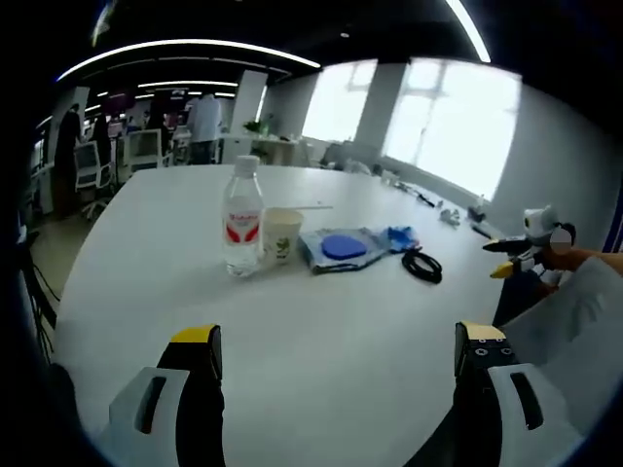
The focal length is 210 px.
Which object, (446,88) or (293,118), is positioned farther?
(293,118)

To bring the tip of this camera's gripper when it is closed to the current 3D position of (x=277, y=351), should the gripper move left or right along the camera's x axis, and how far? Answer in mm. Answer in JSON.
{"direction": "left", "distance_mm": 59}

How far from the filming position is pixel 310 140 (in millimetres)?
4007

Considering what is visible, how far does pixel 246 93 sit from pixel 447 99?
15.634 ft

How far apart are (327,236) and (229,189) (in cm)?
25.6

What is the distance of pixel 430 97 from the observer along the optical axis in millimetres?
2077

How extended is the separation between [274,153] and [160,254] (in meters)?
3.660

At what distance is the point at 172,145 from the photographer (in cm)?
221.1

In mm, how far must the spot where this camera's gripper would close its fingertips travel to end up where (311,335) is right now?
135

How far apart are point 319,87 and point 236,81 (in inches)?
102.88

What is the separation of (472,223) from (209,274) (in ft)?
4.823

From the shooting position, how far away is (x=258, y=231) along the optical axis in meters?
0.278

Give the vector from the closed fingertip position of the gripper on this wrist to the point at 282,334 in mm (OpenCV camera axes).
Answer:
(-57, 64, 104)

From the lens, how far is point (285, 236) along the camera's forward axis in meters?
0.318

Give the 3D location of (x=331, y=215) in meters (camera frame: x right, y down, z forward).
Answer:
(0.000, -0.072, 0.605)

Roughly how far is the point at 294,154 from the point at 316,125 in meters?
1.207

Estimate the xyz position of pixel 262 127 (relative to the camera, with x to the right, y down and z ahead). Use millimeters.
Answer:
(-1160, -1876, 2956)

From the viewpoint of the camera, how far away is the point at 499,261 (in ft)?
2.218

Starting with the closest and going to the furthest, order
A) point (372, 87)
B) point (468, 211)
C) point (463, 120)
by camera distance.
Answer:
1. point (468, 211)
2. point (463, 120)
3. point (372, 87)

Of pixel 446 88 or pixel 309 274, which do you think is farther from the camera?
pixel 446 88

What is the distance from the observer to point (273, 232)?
0.308 meters

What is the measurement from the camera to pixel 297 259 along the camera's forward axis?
0.374m

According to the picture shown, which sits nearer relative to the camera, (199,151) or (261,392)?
(261,392)

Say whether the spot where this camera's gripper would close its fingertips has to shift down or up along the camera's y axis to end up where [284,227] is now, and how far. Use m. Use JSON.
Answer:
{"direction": "up", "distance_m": 0.070}

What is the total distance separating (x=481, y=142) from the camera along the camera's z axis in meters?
1.748

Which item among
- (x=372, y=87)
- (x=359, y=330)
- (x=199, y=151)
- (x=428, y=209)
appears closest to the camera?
(x=359, y=330)

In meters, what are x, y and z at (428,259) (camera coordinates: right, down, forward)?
(0.247, 0.049, 0.483)
